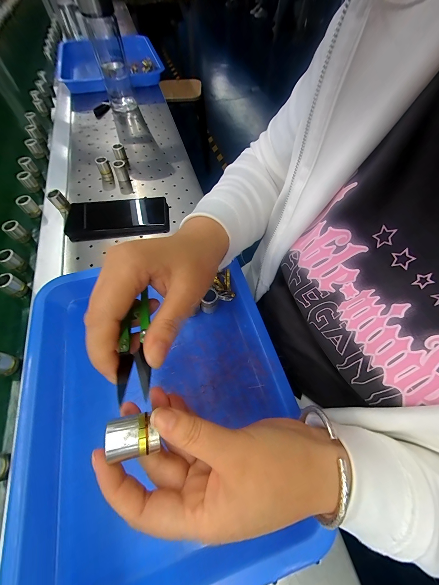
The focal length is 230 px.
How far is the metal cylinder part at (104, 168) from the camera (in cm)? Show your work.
Edge pixels: (101, 156), (110, 184)
Actual size parallel to the image plane ≈ 5.7 cm
Size in pixels = √((110 - 101)² + (184 - 156)²) = 29 px
Distance = focal length × actual size / size in pixels = 230 × 5.7 / 29 = 45.2 cm
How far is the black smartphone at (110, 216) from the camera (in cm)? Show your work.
Edge pixels: (64, 224), (169, 214)
Actual size parallel to the image plane ≈ 18.0 cm
Size in pixels = √((169 - 64)² + (224 - 214)²) = 105 px
Distance = focal length × actual size / size in pixels = 230 × 18.0 / 105 = 39.4 cm
